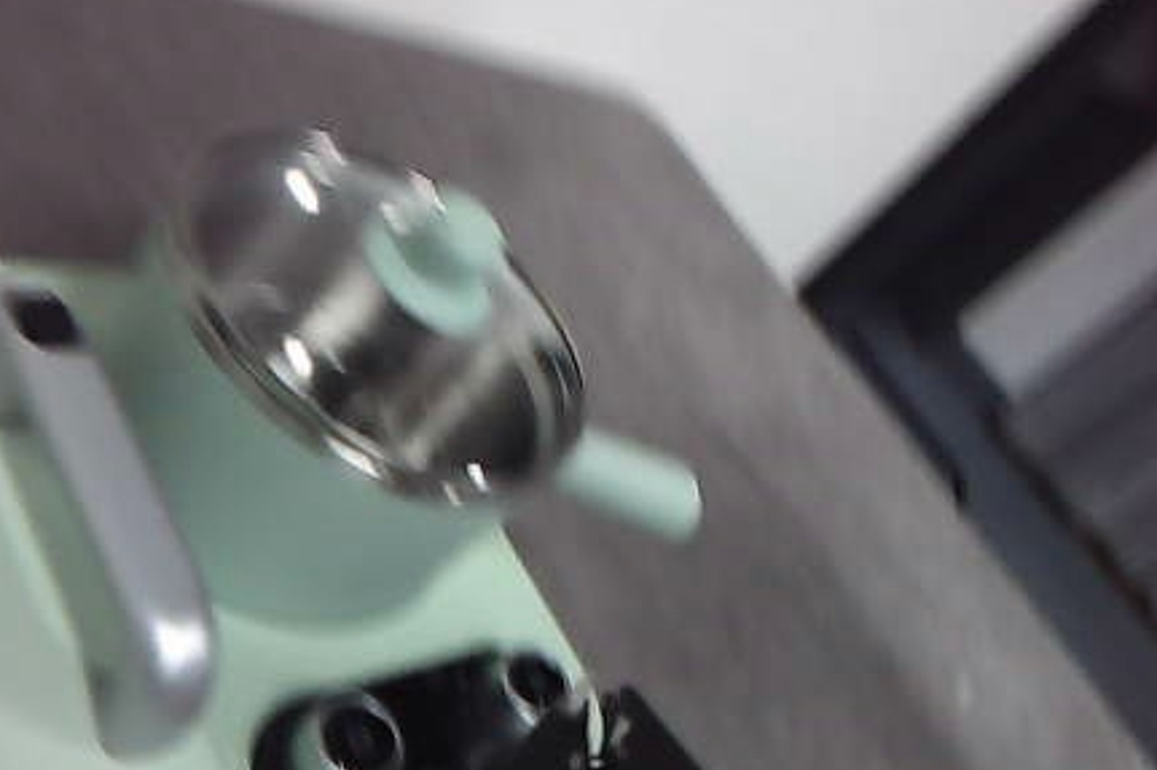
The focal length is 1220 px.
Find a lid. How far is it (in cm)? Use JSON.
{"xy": [353, 288], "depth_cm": 41.1}
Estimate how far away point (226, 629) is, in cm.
39.5
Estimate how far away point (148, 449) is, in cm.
38.3
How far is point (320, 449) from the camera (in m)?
0.36
